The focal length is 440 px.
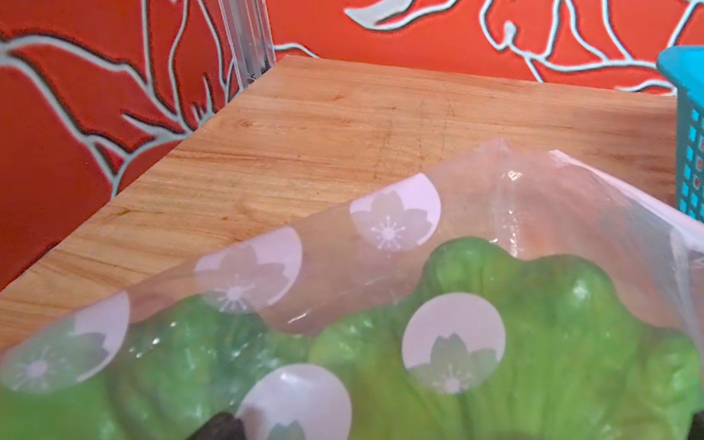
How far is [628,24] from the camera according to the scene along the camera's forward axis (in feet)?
1.286

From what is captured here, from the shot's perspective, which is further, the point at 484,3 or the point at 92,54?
the point at 484,3

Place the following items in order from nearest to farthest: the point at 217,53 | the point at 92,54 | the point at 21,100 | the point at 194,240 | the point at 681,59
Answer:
the point at 681,59, the point at 194,240, the point at 21,100, the point at 92,54, the point at 217,53

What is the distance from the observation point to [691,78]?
0.673ft

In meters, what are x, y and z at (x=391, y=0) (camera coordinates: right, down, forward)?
(0.044, -0.221, 0.465)

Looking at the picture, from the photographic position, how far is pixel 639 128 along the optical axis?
1.182ft

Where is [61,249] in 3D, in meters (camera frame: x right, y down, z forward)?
(-0.170, 0.015, 0.329)

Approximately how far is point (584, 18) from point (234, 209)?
372mm

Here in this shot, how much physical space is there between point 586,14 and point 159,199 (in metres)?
0.414

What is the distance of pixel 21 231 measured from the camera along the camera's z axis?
36.3 centimetres

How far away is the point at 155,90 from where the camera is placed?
446 millimetres

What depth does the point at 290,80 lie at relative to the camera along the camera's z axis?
49.0 centimetres

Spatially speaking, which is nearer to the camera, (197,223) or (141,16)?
(197,223)

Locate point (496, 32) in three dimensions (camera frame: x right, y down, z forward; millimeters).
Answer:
(156, -190, 445)

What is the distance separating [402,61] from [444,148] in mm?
173

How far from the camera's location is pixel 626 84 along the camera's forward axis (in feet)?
1.391

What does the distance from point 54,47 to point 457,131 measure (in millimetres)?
298

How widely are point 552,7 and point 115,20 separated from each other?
1.279 ft

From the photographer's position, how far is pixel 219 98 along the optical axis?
520mm

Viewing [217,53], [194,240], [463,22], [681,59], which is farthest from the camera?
[217,53]

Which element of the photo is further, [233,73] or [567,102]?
[233,73]

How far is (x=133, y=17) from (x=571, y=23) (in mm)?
402

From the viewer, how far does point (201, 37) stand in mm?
482
